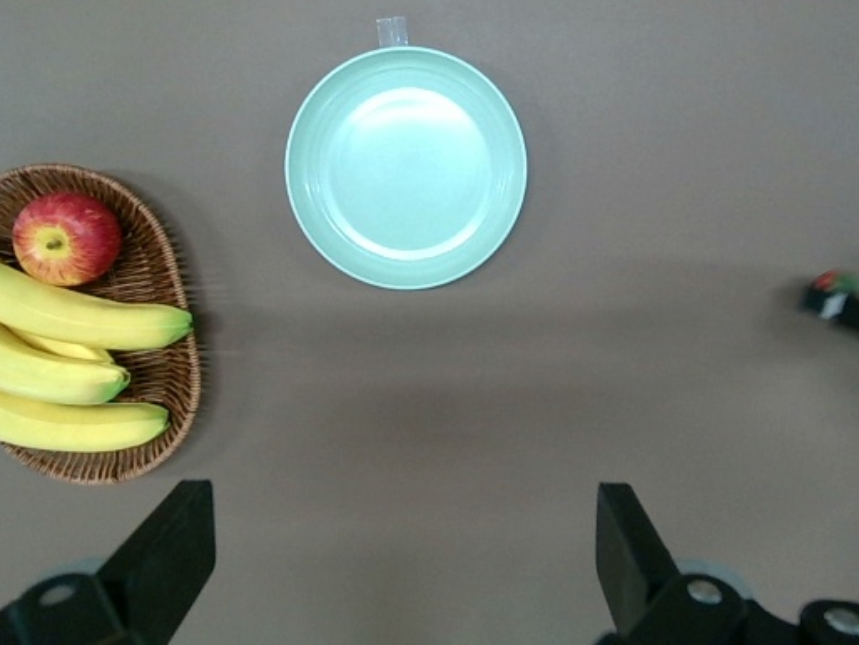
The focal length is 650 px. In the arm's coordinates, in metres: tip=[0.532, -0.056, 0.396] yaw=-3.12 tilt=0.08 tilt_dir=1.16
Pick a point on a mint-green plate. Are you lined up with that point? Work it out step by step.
Mint-green plate: at (406, 161)
Going straight down, the gripper lands at: (450, 252)
Error right in the picture ≈ -0.035 m
Error up in the picture ≈ 0.078 m
Picture right, in the arm's axes = (cos(yaw), sin(yaw)) = (cos(-3.12), sin(-3.12)) = (-1.000, -0.022)
Picture up, in the arm's axes = (-sin(yaw), cos(yaw)) = (0.022, -1.000)
Move = error right × picture right + error up × picture up = -0.035 × (-1.000, -0.022) + 0.078 × (0.022, -1.000) = (0.037, -0.077) m
New position = tip + move = (0.532, -0.056) + (0.037, -0.077) = (0.569, -0.133) m
Distance to move = √(0.037² + (-0.077)²) = 0.085 m
Lined up (within 0.02 m)? 0.085 ≥ 0.02, so no
